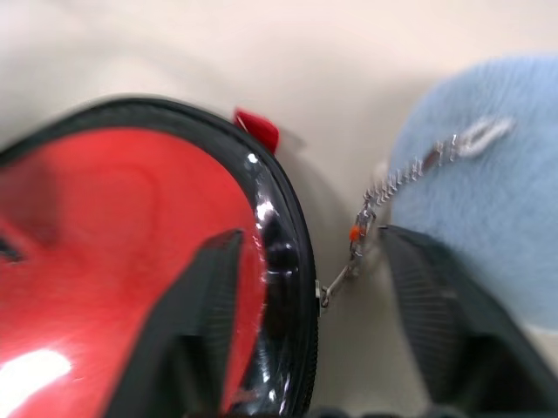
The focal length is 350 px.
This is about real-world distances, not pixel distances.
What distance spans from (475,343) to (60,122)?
0.190 metres

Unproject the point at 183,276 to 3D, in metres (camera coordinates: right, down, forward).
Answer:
(-0.020, 0.015, 0.077)

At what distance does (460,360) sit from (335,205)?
3.08 inches

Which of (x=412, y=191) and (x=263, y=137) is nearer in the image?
(x=412, y=191)

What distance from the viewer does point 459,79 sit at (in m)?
0.095

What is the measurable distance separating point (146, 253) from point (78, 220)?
0.037 metres

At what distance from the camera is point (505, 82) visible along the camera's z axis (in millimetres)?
86

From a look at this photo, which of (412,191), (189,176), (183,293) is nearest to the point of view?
(183,293)

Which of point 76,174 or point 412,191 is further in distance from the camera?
point 76,174

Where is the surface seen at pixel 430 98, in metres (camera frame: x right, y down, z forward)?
(0.046, -0.032, 0.100)

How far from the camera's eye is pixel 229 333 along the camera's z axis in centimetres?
8.1

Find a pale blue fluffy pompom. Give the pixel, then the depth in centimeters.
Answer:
(488,175), 8.3 centimeters

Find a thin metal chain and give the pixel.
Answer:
[384, 196]

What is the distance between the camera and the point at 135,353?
61mm

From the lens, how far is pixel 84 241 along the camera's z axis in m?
0.144

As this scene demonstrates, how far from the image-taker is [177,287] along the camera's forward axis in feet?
0.243

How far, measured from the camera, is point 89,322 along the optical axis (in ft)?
0.427

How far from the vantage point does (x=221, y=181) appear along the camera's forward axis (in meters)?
0.139

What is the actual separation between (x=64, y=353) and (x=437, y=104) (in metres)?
0.153
